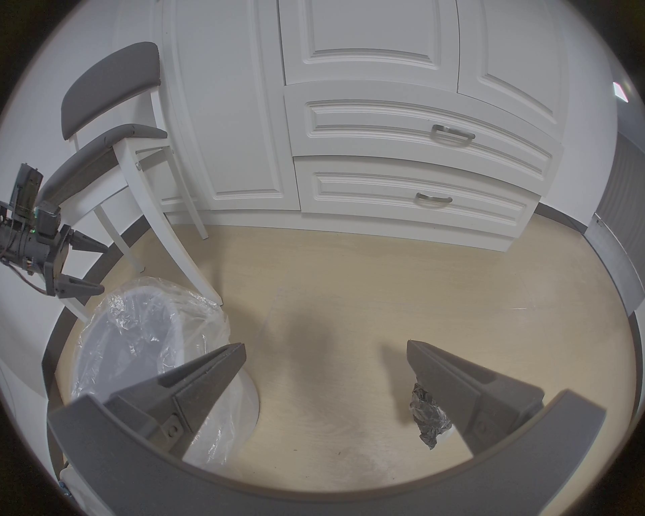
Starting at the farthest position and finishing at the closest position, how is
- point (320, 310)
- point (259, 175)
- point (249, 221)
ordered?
point (249, 221) > point (259, 175) > point (320, 310)

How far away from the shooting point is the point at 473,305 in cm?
36.2

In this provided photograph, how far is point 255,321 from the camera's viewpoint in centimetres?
38.5

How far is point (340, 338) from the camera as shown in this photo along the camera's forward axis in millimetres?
350

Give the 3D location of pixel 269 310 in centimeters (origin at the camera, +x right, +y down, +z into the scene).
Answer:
(-12.9, 12.7, 40.6)

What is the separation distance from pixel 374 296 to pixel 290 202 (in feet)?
1.254

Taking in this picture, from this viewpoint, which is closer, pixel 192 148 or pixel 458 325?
pixel 458 325

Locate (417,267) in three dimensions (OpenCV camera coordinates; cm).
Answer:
(27.6, 2.7, 47.1)

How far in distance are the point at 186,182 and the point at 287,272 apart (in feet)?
1.812

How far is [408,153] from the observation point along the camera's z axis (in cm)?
35.6

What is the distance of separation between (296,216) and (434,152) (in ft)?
1.495

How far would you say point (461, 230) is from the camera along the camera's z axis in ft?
1.574

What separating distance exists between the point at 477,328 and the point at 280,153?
68.3 centimetres

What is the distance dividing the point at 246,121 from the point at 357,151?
0.313m

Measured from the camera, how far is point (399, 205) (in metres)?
0.471

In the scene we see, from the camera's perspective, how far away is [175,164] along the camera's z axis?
419mm

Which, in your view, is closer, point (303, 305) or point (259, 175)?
point (303, 305)

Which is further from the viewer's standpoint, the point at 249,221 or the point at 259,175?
the point at 249,221

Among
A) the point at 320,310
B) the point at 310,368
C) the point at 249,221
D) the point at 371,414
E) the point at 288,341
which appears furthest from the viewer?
the point at 249,221

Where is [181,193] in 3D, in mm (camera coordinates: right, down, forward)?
(-497, -227, 487)

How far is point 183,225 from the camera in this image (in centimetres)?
74.6

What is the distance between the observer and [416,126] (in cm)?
30.7

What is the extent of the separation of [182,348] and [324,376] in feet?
0.871
